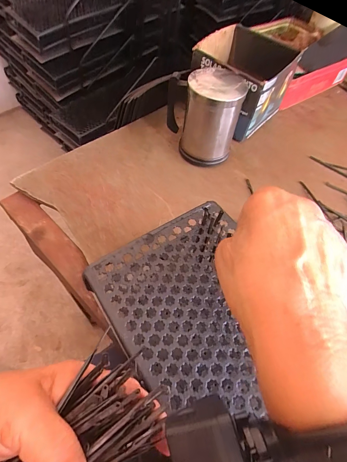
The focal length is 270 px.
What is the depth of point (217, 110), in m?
0.375
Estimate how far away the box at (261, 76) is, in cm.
46.5
